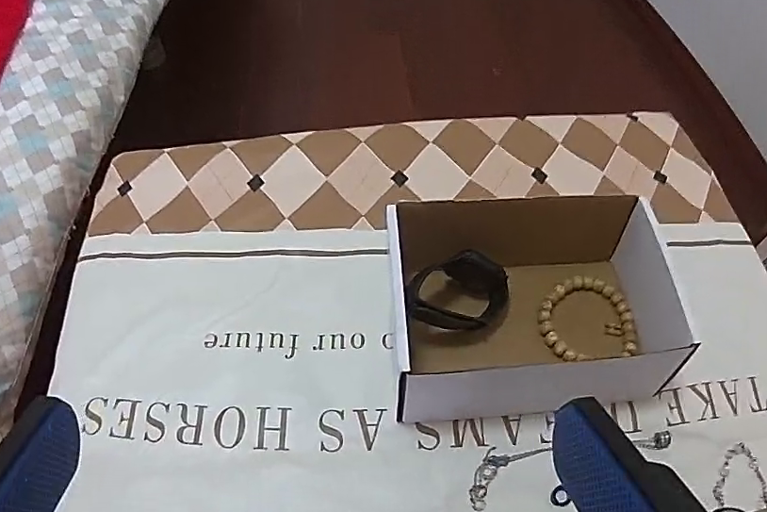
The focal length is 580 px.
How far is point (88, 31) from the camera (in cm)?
69.7
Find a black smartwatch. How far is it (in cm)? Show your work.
Position in the image: (478, 274)
Edge pixels: (457, 254), (457, 330)
Span in the image = 330 − 254 = 76 px
Physical span ≈ 5.1 cm
Distance from the camera = focal length × physical span / span in the image = 580 × 5.1 / 76 = 38.9 cm
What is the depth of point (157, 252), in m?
0.455
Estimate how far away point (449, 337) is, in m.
0.380
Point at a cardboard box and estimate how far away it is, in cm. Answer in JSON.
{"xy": [546, 240], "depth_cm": 39.1}
